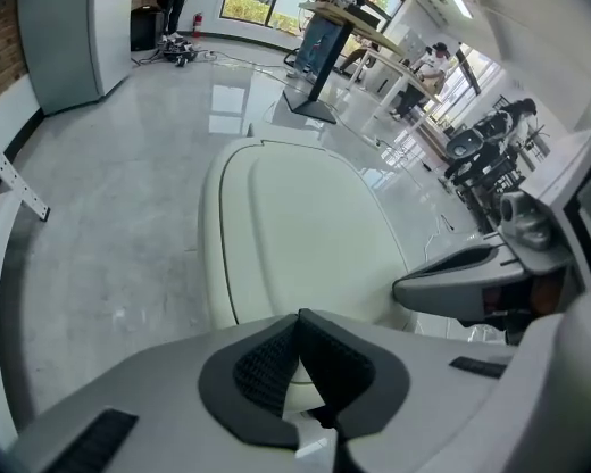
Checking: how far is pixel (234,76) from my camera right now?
About 1.092 m.
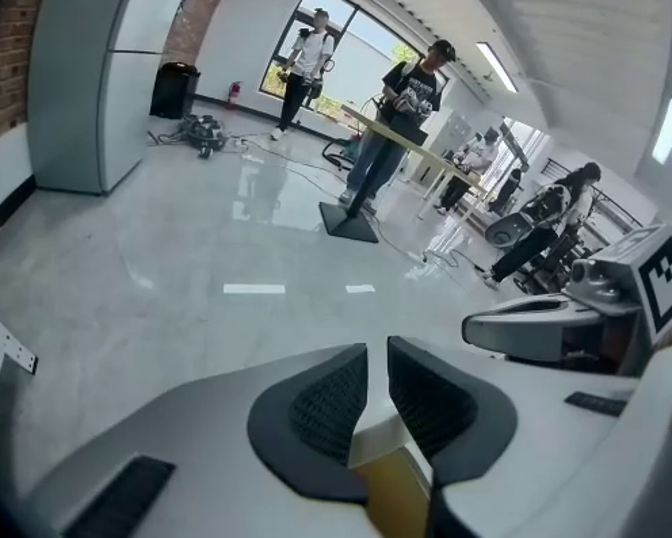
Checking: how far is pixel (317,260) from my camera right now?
About 1.082 m.
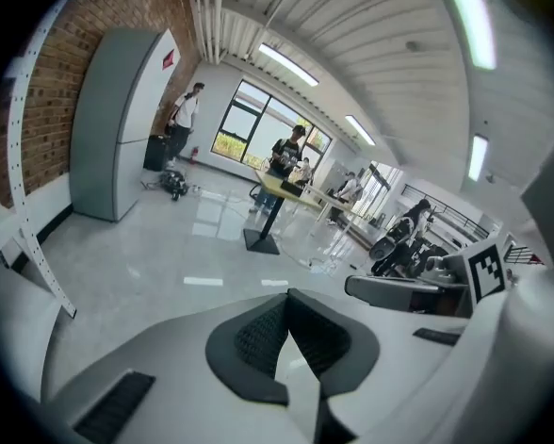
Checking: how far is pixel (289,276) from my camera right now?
About 1.375 m.
